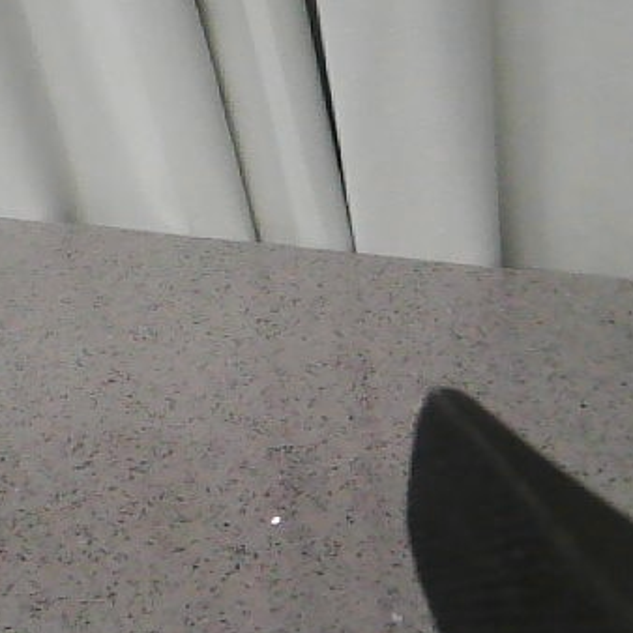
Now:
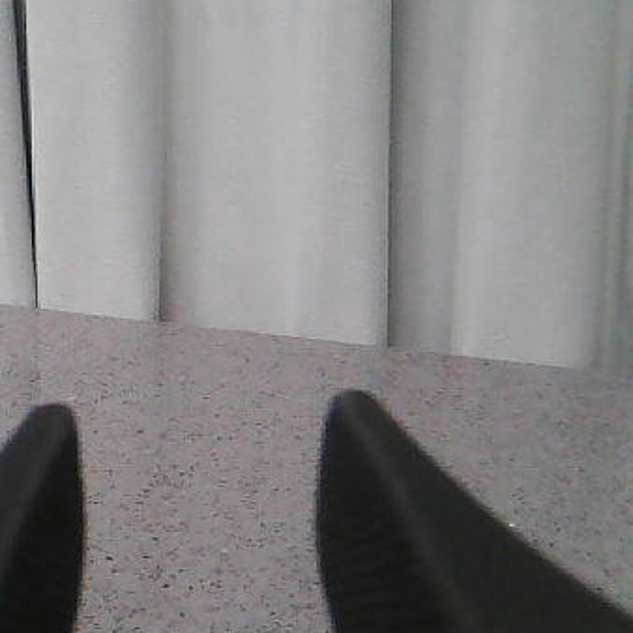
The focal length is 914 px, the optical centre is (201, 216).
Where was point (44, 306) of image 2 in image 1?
[362, 249]
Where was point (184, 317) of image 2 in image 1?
[534, 257]
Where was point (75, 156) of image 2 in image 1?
[385, 88]
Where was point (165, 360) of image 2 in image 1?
[522, 336]
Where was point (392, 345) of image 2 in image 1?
out of view
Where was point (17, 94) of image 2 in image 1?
[307, 19]
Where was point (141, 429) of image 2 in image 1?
hidden
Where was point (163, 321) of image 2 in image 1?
[508, 261]
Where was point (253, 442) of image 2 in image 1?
out of view
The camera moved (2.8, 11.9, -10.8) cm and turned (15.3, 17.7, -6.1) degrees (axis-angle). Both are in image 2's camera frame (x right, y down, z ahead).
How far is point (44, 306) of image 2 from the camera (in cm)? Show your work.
Match in image 1: (362, 249)
Lens distortion: small
Corrected for the turn = (362, 249) rotated by (-15.3, -17.7, 6.1) degrees = (59, 505)
Shift in y = 505 - 306 = 199 px
Pixels from centre = 505 - 216 = 289 px
Depth = (focal length * move down - pixels from centre * move ahead) / shift = (914 * 11.9 - 289 * (-10.8)) / 199 = (10876.6 - (-3121.2)) / 199 = 13997.8 / 199 = 70.3 cm
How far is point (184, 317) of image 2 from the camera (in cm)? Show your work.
Match in image 1: (534, 257)
Lens distortion: small
Corrected for the turn = (534, 257) rotated by (-15.3, -17.7, 6.1) degrees = (227, 522)
Shift in y = 522 - 317 = 205 px
Pixels from centre = 522 - 216 = 306 px
Depth = (focal length * move down - pixels from centre * move ahead) / shift = (914 * 11.9 - 306 * (-10.8)) / 205 = (10876.6 - (-3304.8)) / 205 = 14181.4 / 205 = 69.2 cm
